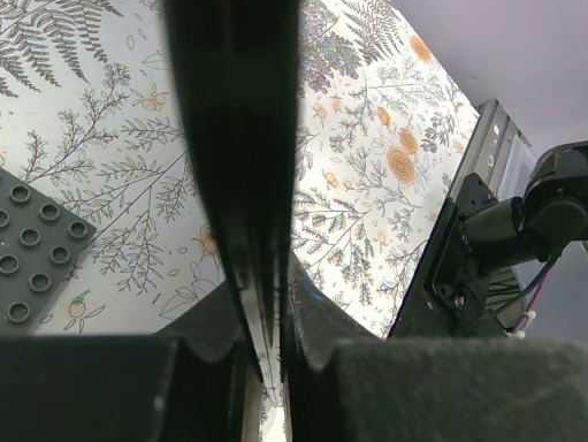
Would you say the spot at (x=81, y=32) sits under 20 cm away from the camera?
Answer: No
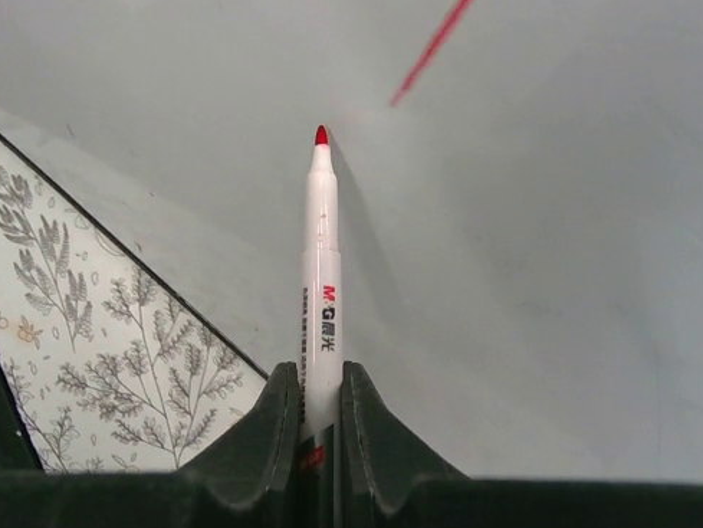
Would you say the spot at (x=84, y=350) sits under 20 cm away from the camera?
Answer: No
